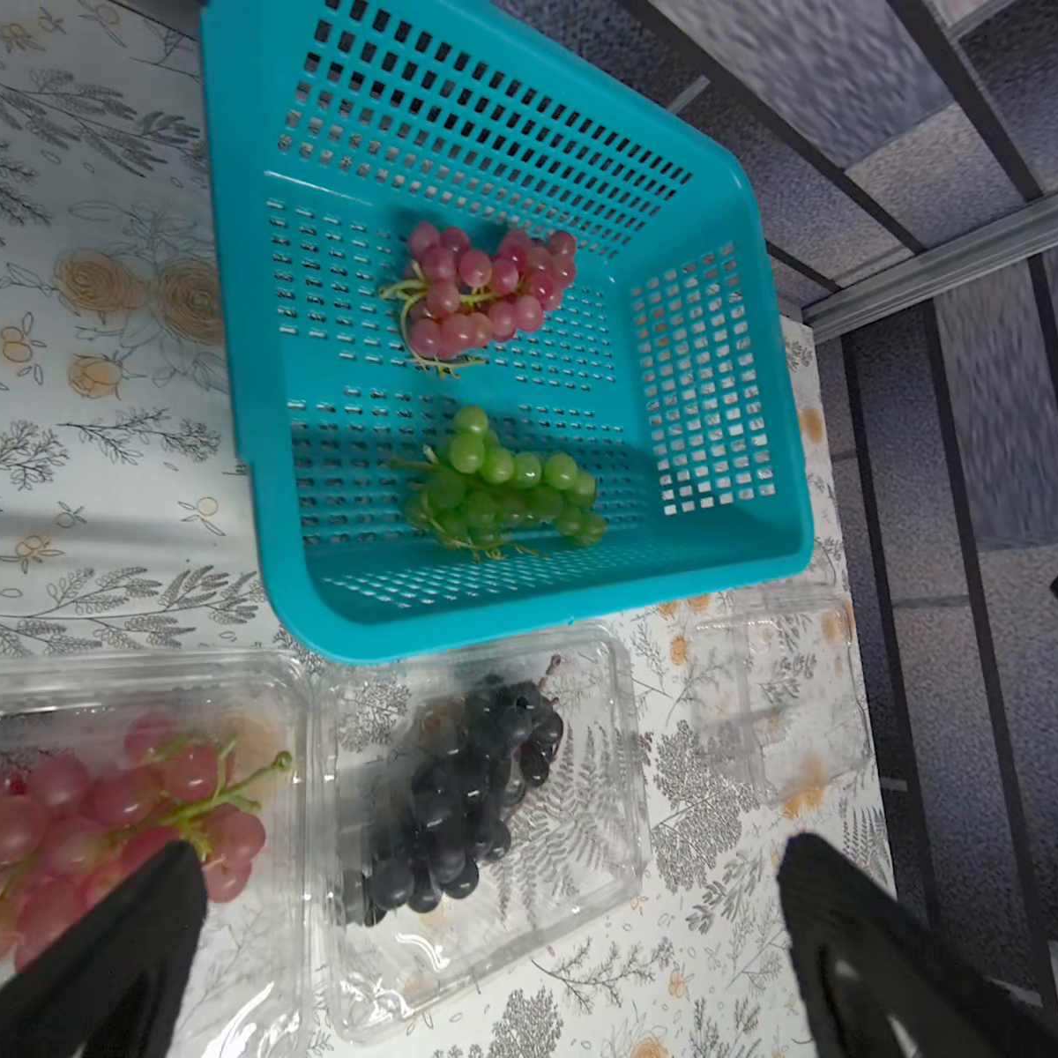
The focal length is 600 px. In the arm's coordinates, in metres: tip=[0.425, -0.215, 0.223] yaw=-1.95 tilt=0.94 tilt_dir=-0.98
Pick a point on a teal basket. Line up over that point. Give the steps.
Teal basket: pixel (390, 115)
Where the gripper would land: (216, 770)
Offset right in the image ≈ 0.046 m
Offset up in the image ≈ 0.287 m
Image right, in the arm's axes = (cos(yaw), sin(yaw)) = (cos(-1.95), sin(-1.95)) = (-0.370, -0.929)
Image up, in the arm's axes = (-sin(yaw), cos(yaw)) = (0.929, -0.370)
Move = offset right * image right + offset up * image up = 0.046 * (-0.370, -0.929) + 0.287 * (0.929, -0.370) = (0.250, -0.149) m
Target = tip + move = (0.425, -0.215) + (0.250, -0.149) = (0.675, -0.364) m
Length of the move = sqrt(0.250^2 + (-0.149)^2) = 0.291 m
Lined up before moving (within 0.02 m)? 0.291 >= 0.02, so no
